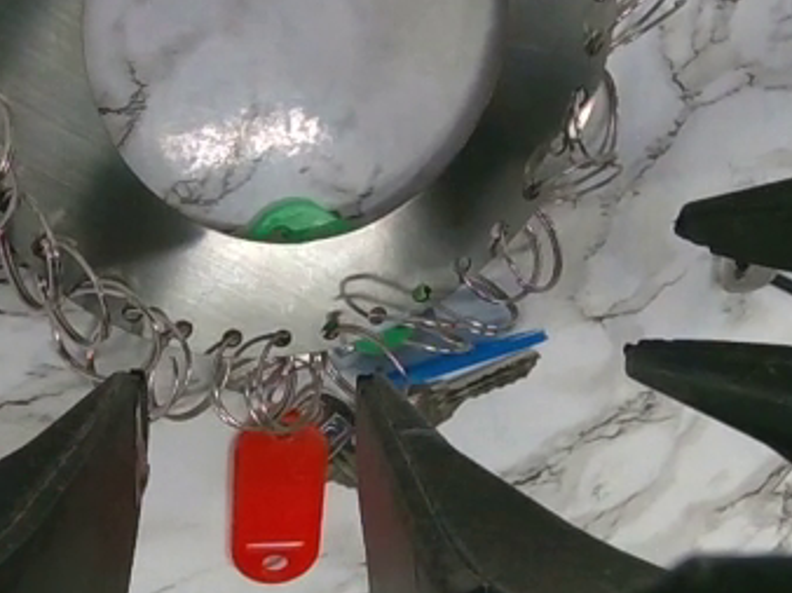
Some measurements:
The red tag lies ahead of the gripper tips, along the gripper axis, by 0.9 inches.
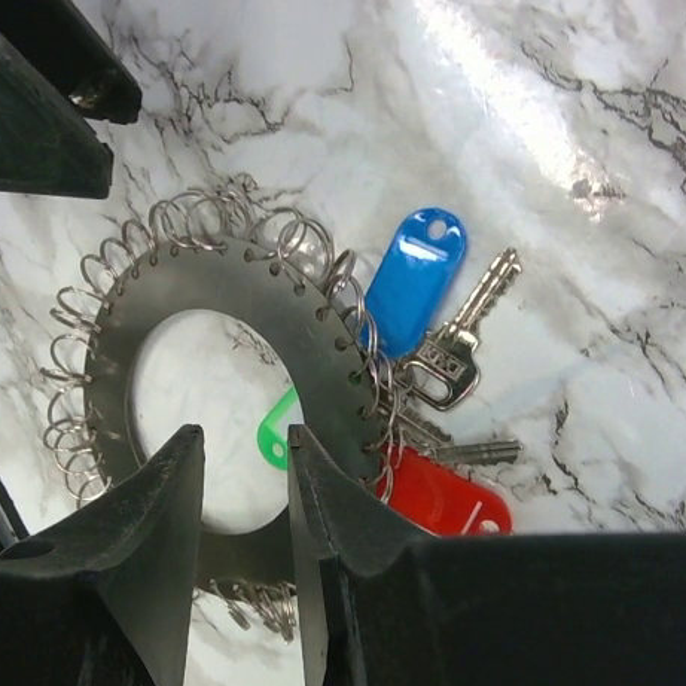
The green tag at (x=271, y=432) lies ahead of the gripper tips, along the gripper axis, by 1.5 inches.
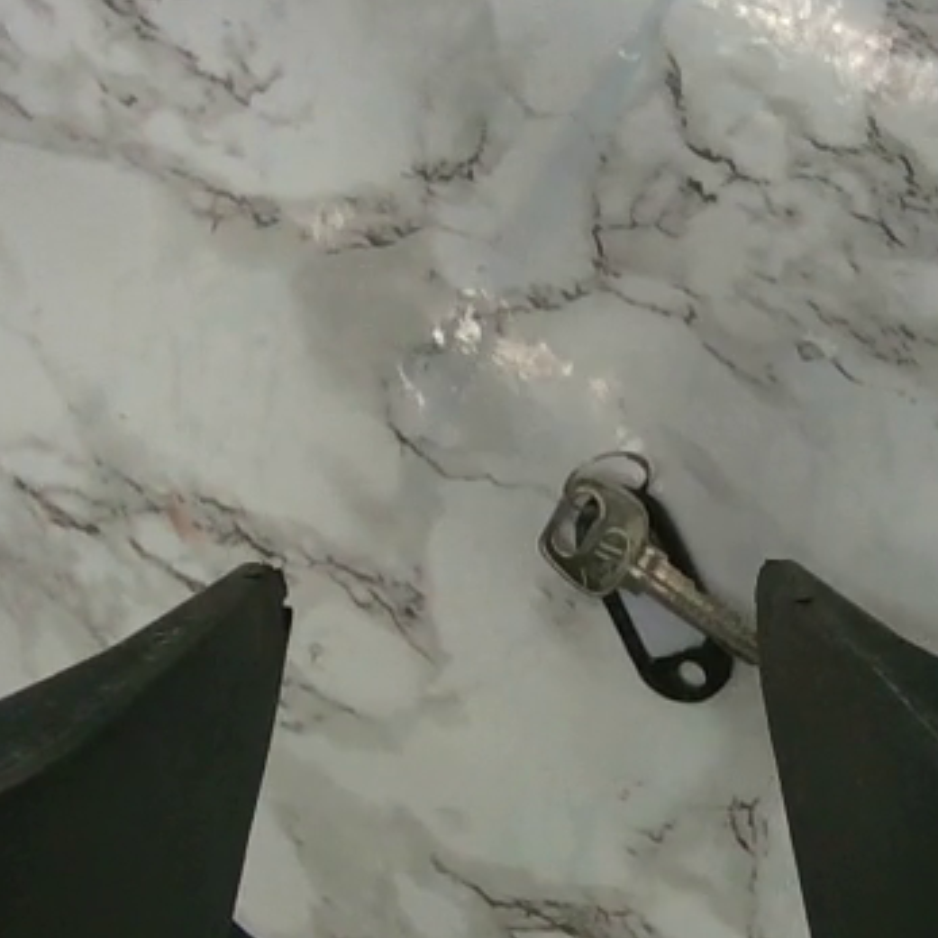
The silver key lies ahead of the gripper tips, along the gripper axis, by 1.9 inches.
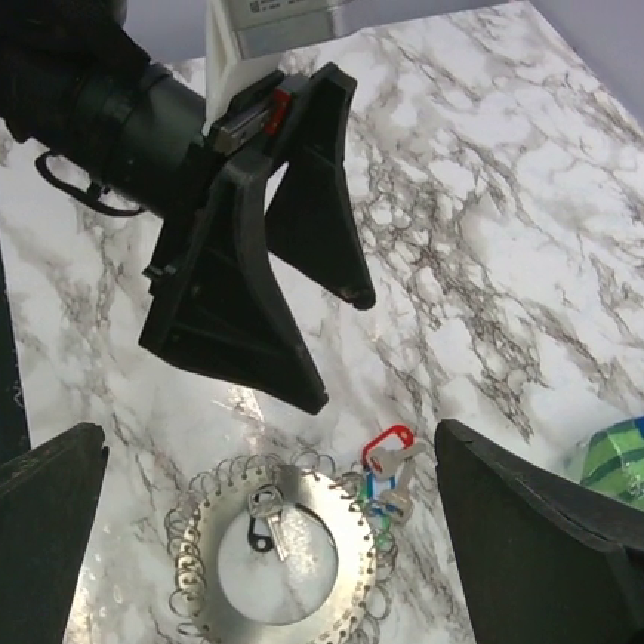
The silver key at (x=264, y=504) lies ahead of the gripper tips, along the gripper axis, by 4.6 inches.
